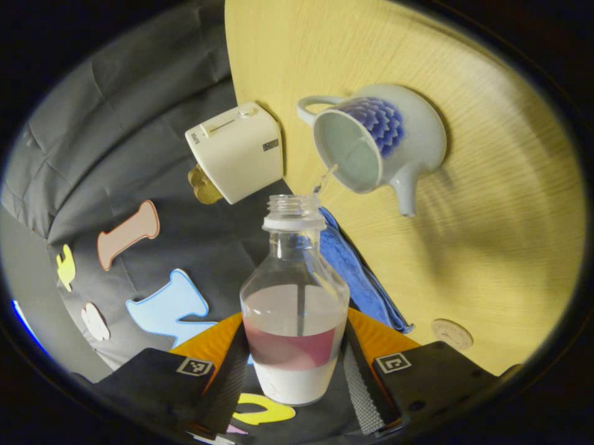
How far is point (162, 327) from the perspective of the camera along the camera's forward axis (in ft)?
1.321

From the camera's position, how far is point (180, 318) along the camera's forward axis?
0.419m

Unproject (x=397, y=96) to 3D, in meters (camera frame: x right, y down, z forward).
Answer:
(0.063, -0.087, 0.085)

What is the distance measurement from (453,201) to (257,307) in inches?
6.93

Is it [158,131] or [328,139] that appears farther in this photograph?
[158,131]

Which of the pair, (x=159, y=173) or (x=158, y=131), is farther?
(x=159, y=173)

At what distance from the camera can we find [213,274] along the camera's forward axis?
1.518 feet

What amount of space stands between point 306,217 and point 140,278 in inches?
23.94

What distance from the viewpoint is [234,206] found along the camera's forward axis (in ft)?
1.671

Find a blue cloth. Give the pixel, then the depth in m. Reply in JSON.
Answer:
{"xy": [356, 272], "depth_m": 0.413}

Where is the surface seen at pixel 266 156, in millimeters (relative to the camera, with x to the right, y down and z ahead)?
(-58, -146, 361)

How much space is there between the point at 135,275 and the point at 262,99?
2.067ft

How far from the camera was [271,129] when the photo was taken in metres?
0.303

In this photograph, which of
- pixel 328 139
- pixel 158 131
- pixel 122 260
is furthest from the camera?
pixel 122 260

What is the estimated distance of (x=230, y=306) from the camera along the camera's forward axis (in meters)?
0.451

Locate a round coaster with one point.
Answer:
(451,334)

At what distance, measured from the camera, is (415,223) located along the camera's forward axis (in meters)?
0.200

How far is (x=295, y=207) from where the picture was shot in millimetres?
101

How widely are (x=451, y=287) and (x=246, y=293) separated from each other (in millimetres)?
249

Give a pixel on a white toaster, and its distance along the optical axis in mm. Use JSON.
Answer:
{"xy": [236, 151], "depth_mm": 303}

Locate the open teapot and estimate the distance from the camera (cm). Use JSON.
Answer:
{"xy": [381, 144], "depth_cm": 8.8}

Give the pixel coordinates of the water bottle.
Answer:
(295, 309)
